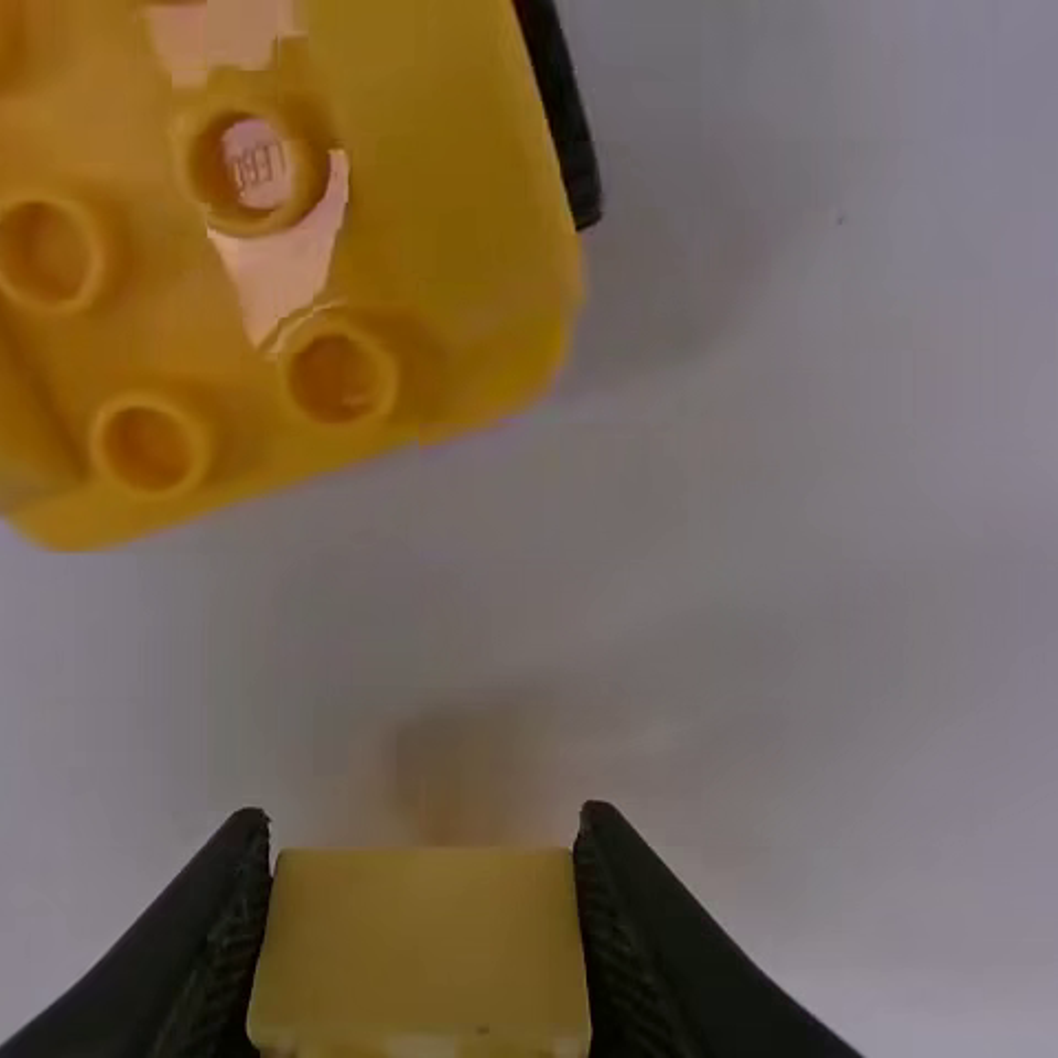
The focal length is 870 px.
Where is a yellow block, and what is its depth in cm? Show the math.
Location: (441, 953)
Opposite edges: (263, 954), (580, 954)
Apparent size = 580 - 263 = 317 px
Physical size ≈ 3.0 cm
Distance = focal length * physical size / apparent size = 870 * 3.0 / 317 = 8.2 cm
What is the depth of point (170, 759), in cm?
11.0
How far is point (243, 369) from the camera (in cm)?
6.5
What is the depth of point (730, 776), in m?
0.105
